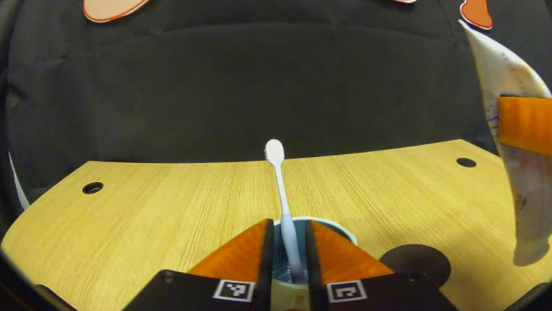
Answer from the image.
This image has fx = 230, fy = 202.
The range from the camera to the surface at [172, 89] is 39.9 cm.
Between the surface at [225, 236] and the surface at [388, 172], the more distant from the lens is the surface at [388, 172].
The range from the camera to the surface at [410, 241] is 25.1 cm.
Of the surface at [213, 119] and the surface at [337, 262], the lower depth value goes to the surface at [337, 262].
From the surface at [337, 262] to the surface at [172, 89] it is 43.9 cm.
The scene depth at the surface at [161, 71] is 37.3 cm.
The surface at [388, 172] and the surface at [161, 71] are 53.2 cm apart.
